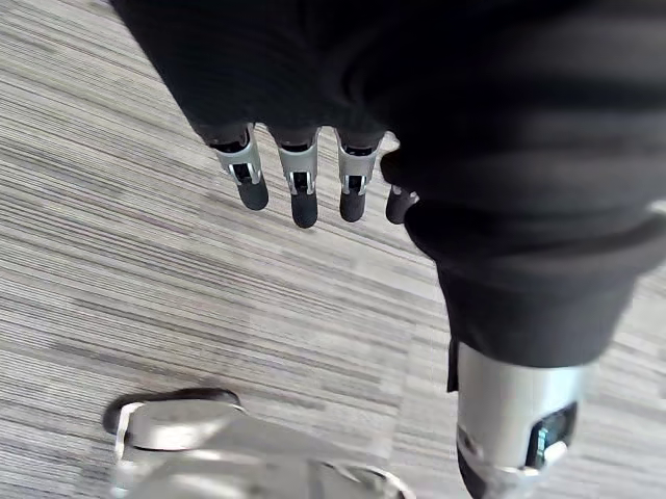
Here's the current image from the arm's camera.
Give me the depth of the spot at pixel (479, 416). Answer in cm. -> 9.0 centimetres
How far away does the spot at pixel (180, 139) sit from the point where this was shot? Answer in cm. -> 56.5 centimetres
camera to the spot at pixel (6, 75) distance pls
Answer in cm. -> 50.8 centimetres
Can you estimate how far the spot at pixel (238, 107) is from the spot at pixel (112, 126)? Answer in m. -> 0.608 metres
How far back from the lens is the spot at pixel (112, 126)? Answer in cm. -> 53.9 centimetres
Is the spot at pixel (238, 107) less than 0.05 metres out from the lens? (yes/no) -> No
